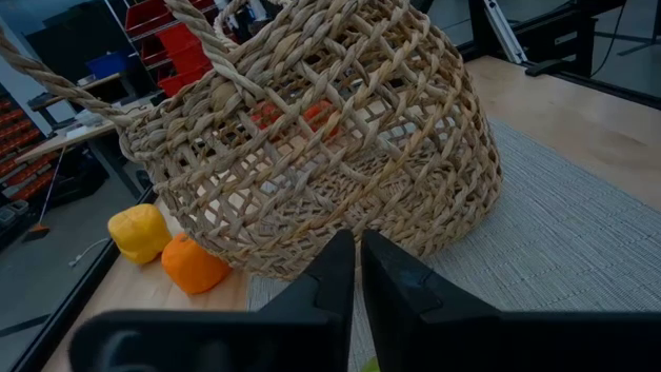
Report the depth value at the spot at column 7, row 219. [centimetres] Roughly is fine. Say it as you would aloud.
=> three hundred seventeen centimetres
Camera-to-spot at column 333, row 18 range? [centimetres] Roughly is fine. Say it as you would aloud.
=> nineteen centimetres
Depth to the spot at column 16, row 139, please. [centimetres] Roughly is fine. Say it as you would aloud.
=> three hundred fifty centimetres
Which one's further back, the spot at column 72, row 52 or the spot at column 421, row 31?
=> the spot at column 72, row 52
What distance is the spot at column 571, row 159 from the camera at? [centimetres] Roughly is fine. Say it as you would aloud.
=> thirty-six centimetres
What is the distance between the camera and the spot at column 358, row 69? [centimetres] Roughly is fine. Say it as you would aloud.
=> twenty centimetres
